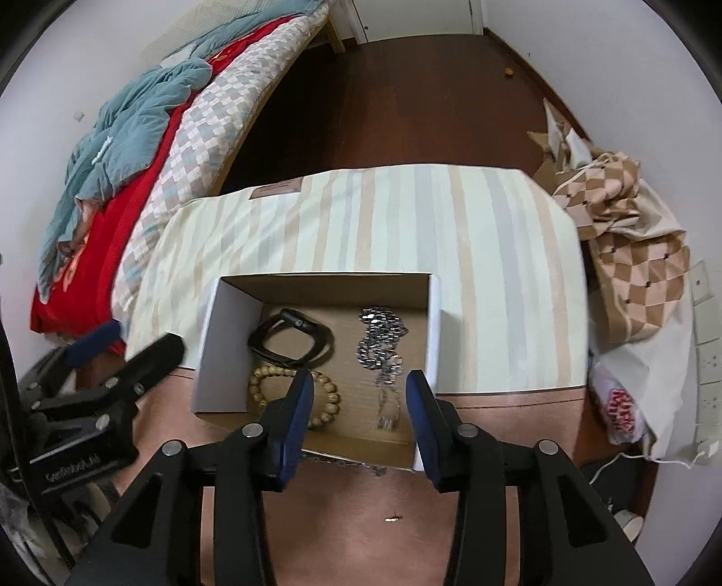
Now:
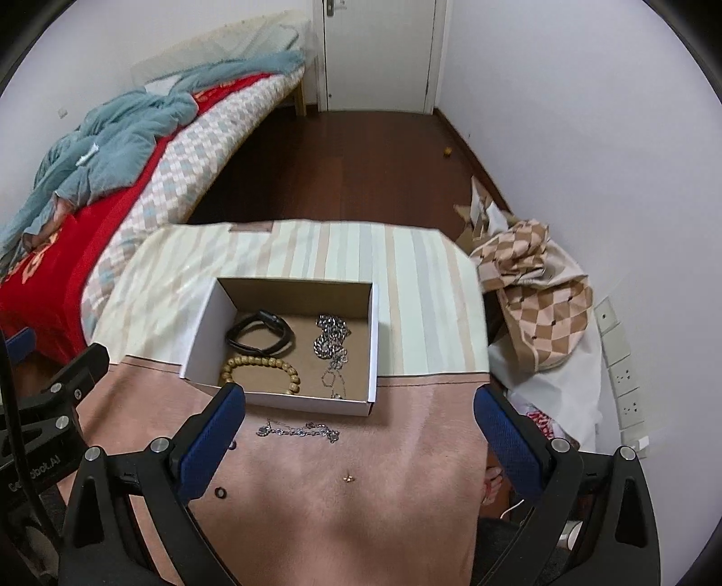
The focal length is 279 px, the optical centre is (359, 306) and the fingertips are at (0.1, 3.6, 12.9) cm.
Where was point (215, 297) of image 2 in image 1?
[222, 301]
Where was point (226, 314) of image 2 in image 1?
[246, 313]
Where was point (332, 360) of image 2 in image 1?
[382, 372]
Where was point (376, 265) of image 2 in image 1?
[440, 226]
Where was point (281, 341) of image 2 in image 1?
[314, 347]
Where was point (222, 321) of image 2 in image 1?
[241, 323]
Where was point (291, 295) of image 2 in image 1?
[327, 286]
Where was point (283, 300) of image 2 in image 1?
[318, 291]
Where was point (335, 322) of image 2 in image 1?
[386, 318]
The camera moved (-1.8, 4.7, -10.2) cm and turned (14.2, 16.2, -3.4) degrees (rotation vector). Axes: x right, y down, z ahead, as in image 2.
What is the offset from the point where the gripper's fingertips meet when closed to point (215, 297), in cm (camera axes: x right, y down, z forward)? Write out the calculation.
Same point in image 1: (222, 301)
Lens distortion: small
With the camera's turn undone = (222, 301) rotated by (-14.2, -16.2, 3.4) degrees = (97, 365)
Parallax in x = 97 - 215 = -118 px
Pixels from centre = 97 - 359 = -262 px
Depth = (focal length * move right - pixels from centre * move ahead) / parallax = (279 * (-1.8) - (-262) * (-10.2)) / (-118) = (-502.2 - 2672.4) / (-118) = -3174.6 / (-118) = 26.9 cm
Right of the camera: about -15.4 cm
Down from the camera: about -0.9 cm
Offset = (right, down, depth) - fingertips = (-15.4, -0.9, 26.9) - (0.1, 3.6, 12.9) = (-15.5, -4.5, 14.0) cm
Between the fingers? no
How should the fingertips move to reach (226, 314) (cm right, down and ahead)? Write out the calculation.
Same point in image 1: (246, 313)
Lens distortion: small
With the camera's turn undone = (246, 313) rotated by (-14.2, -16.2, 3.4) degrees = (129, 381)
Parallax in x = 129 - 226 = -97 px
Pixels from centre = 129 - 359 = -230 px
Depth = (focal length * move right - pixels from centre * move ahead) / parallax = (279 * (-1.8) - (-230) * (-10.2)) / (-97) = (-502.2 - 2346) / (-97) = -2848.2 / (-97) = 29.4 cm
Right of the camera: about -15.3 cm
Down from the camera: about 1.0 cm
Offset = (right, down, depth) - fingertips = (-15.3, 1.0, 29.4) - (0.1, 3.6, 12.9) = (-15.4, -2.6, 16.5) cm
Between the fingers? no
